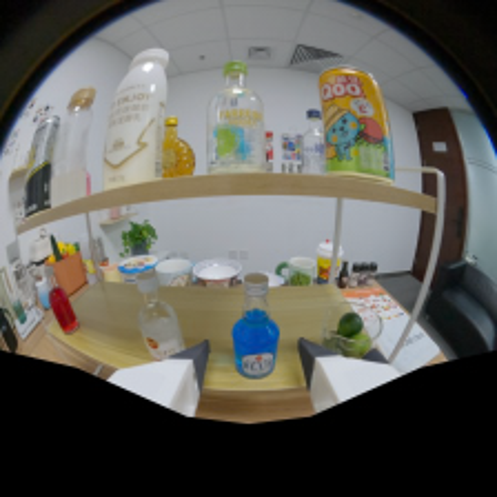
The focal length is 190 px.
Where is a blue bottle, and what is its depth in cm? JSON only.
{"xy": [256, 336], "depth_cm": 13.9}
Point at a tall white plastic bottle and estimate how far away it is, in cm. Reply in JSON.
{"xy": [136, 127], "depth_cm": 9.9}
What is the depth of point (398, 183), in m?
1.785
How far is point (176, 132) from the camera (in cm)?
19.8
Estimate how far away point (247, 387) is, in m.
0.143
